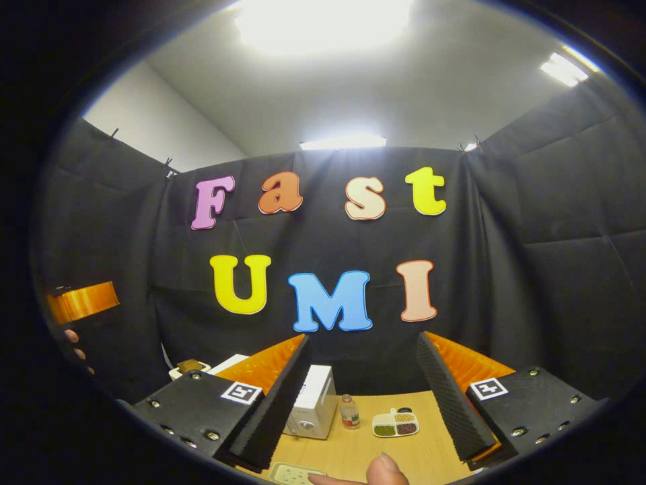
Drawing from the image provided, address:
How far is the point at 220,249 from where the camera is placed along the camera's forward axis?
3.160ft

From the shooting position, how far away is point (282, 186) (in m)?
1.003

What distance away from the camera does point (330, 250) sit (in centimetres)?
89.2

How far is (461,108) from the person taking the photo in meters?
1.539

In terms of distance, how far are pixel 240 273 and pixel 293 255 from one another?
273 mm

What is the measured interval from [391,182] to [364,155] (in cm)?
23.4

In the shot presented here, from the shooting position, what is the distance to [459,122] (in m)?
1.791

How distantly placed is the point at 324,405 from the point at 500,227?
987mm

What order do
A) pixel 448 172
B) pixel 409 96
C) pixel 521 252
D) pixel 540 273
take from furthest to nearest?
pixel 409 96, pixel 448 172, pixel 521 252, pixel 540 273

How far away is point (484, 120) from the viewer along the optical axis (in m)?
1.594

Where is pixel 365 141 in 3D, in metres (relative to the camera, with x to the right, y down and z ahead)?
(0.514, -1.556, 2.590)

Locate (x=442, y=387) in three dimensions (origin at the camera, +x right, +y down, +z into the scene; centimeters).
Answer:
(5.6, 8.5, 7.3)

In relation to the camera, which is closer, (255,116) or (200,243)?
(200,243)

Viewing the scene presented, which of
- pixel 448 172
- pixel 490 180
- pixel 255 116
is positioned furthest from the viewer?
pixel 255 116

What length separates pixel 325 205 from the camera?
0.953m

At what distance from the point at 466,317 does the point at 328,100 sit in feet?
8.059

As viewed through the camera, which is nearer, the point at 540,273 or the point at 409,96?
the point at 540,273

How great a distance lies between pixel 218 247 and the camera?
3.170 feet

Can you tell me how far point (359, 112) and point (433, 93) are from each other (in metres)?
0.872

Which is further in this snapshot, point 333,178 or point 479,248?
point 333,178

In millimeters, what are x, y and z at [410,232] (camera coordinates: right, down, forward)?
(373, -52, 862)

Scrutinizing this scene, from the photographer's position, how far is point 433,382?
0.287 ft

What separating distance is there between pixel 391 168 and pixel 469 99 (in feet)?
5.730
